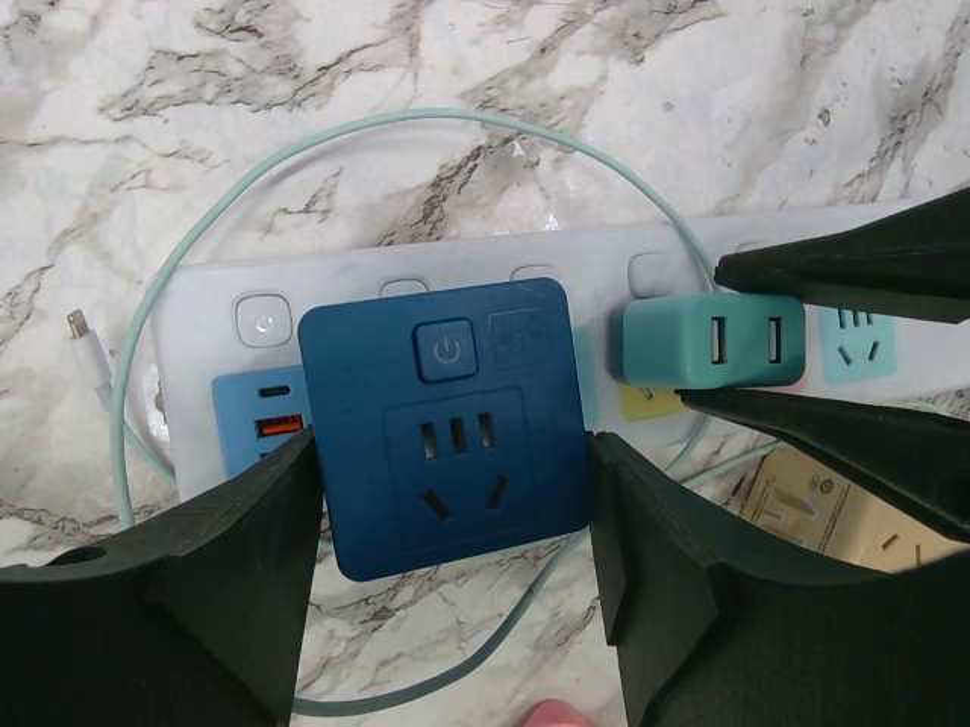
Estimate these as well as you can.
(1) With col = int(2 * x / width), which index would the plug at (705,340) get, column 1 or column 0?
Solution: Column 1
(2) If the plug and the dark blue cube adapter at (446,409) swapped places, on which side of the plug would the dark blue cube adapter then be in the image, right or left?
Solution: Right
